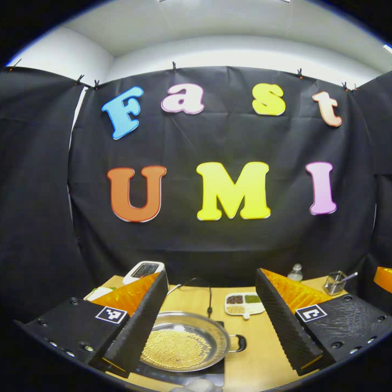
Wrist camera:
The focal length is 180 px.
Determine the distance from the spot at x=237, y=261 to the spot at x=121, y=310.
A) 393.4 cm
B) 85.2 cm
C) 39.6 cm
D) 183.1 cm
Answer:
B
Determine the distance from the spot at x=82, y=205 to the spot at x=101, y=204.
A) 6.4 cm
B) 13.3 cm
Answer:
B
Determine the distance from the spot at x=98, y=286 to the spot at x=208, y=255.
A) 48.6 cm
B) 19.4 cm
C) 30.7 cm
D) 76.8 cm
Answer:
D
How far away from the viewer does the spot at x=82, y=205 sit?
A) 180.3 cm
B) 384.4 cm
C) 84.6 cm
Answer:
C
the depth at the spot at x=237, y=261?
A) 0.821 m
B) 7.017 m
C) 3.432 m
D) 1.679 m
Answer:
A
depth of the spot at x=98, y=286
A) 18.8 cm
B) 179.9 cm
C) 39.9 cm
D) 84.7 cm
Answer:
D
